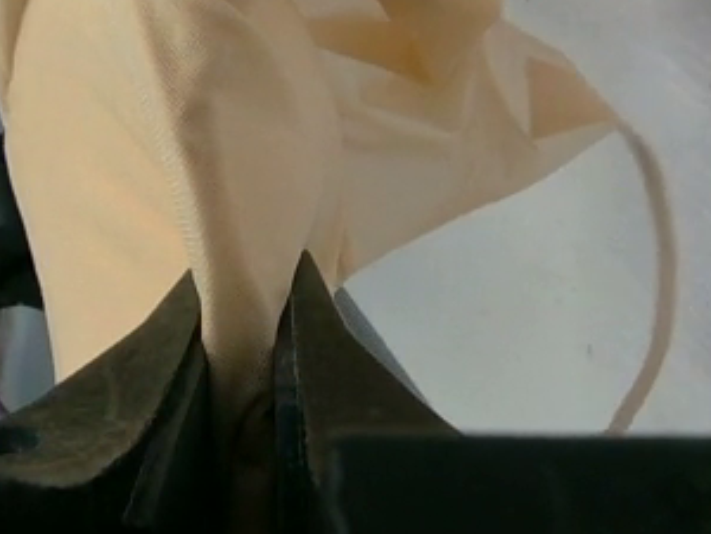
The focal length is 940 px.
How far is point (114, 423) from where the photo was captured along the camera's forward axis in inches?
3.14

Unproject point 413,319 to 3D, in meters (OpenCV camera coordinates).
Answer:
(0.024, 0.021, 0.402)

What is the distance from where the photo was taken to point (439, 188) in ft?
0.690

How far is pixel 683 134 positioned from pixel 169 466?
0.251m

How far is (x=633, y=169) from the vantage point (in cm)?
30.2

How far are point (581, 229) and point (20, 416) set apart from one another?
264 mm

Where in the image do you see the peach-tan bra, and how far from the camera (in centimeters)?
[202, 36], 11.4 centimeters

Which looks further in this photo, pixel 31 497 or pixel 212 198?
pixel 212 198

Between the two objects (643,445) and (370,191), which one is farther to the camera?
(370,191)

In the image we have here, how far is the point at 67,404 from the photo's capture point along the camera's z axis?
0.085 m

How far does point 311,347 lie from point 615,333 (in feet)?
0.762

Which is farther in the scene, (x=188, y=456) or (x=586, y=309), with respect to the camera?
(x=586, y=309)

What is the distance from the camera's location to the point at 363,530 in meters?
0.033

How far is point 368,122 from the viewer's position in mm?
187

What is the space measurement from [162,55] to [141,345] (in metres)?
0.037

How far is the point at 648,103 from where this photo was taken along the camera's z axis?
29.4 centimetres

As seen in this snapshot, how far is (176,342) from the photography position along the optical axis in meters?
0.102

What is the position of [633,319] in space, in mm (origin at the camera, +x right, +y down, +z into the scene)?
(88, 16, 308)
